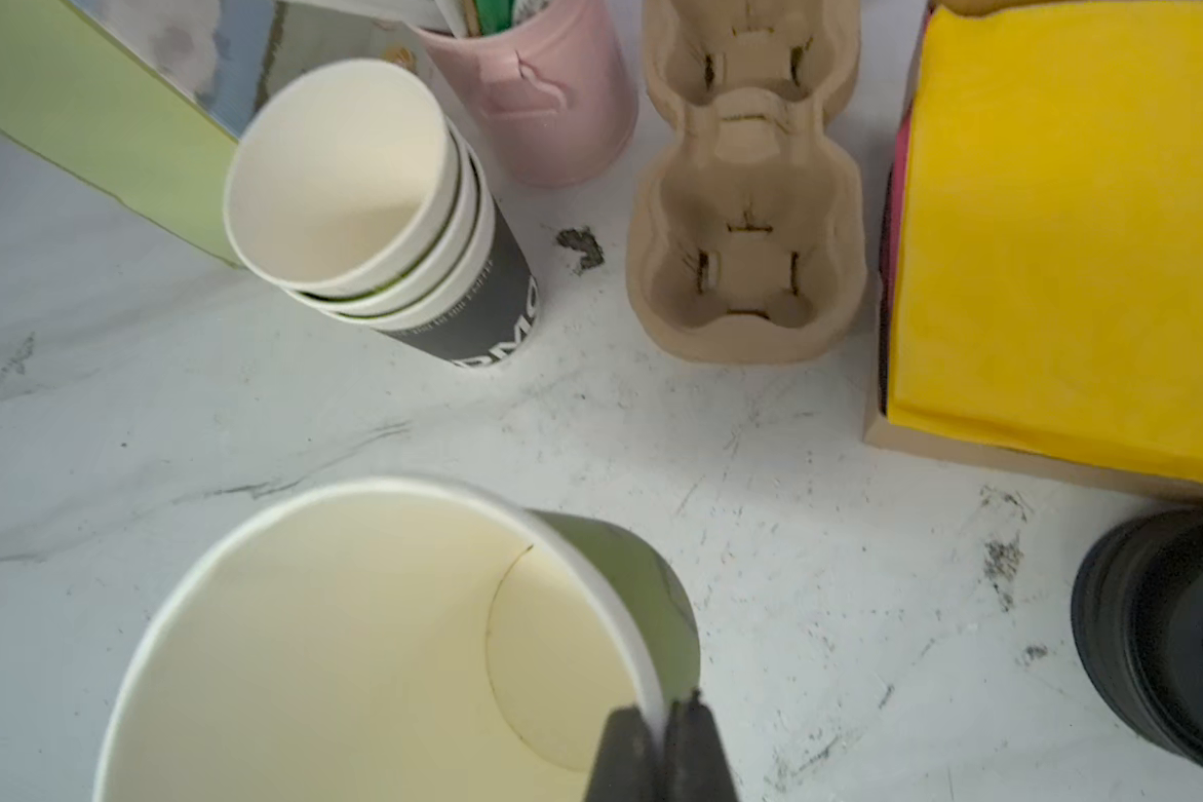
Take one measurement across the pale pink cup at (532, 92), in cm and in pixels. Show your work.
True span ≈ 8.0 cm
Edge pixels: (473, 118), (621, 55)
Apparent span = √((621 - 473)² + (118 - 55)²) = 161 px
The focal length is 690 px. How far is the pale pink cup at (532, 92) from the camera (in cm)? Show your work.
Distance from the camera = focal length · true span / apparent span = 690 · 8.0 / 161 = 34.3 cm
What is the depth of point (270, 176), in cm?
26.7
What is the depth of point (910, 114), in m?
0.327
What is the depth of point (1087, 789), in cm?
27.7
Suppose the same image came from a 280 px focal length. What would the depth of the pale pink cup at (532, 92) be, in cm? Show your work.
Distance from the camera = focal length · true span / apparent span = 280 · 8.0 / 161 = 13.9 cm
